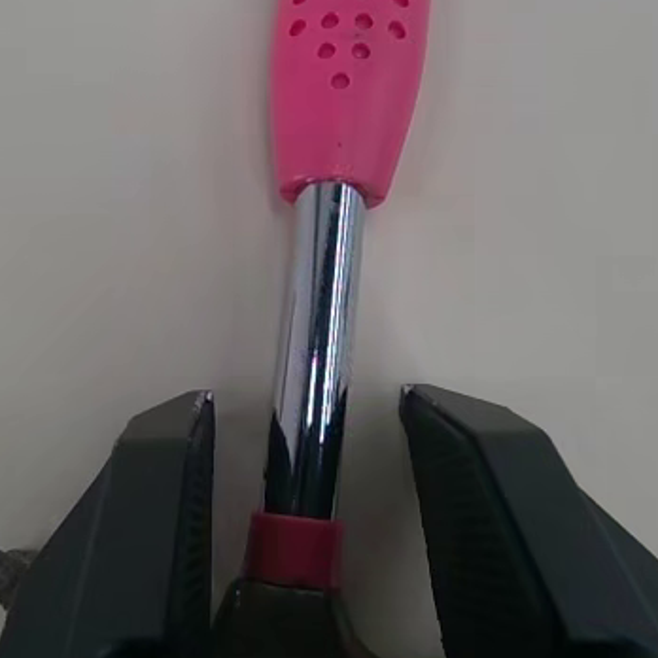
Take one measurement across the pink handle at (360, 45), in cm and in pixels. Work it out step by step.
Physical span ≈ 2.0 cm
Edges: (276, 40), (425, 50)
Apparent span = √((425 - 276)² + (50 - 40)²) = 149 px
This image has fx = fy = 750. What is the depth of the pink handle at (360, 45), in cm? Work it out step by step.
Depth = focal length × physical span / apparent span = 750 × 2.0 / 149 = 10.1 cm
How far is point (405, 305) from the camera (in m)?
0.104
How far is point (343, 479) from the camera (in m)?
0.100
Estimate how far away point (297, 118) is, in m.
0.098
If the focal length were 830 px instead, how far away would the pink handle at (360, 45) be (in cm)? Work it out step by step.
Depth = focal length × physical span / apparent span = 830 × 2.0 / 149 = 11.1 cm
